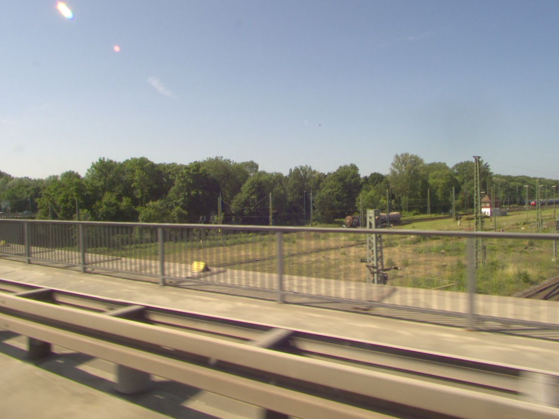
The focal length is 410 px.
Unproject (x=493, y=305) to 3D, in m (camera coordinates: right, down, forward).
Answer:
(18.94, 8.13, 36.87)

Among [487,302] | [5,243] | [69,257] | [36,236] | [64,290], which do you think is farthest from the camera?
[487,302]

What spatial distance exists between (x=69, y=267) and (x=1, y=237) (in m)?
2.97

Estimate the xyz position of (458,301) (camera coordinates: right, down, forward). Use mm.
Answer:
(16158, 8003, 37480)

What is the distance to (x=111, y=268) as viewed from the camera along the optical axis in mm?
7618

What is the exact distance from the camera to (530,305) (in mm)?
37724

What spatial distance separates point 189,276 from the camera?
24.0ft

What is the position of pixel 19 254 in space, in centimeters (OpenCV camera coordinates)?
(-625, 104, 984)

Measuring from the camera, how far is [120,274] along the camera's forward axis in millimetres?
7949

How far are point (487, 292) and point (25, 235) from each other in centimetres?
4059

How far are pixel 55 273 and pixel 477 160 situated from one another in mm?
53729

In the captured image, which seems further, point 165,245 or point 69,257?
point 69,257

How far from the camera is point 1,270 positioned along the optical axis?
864cm

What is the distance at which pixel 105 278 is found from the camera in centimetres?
758

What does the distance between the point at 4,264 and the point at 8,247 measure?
37.0 inches

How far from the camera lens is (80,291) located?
6.57 meters

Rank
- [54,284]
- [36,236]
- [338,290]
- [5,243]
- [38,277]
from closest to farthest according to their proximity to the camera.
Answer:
1. [54,284]
2. [38,277]
3. [36,236]
4. [5,243]
5. [338,290]

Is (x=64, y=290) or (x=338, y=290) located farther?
(x=338, y=290)

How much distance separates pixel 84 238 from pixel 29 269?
5.53 feet

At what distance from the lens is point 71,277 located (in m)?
7.66

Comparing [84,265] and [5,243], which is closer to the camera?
[84,265]

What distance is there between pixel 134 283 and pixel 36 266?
351 cm

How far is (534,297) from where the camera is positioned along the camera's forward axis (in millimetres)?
40306
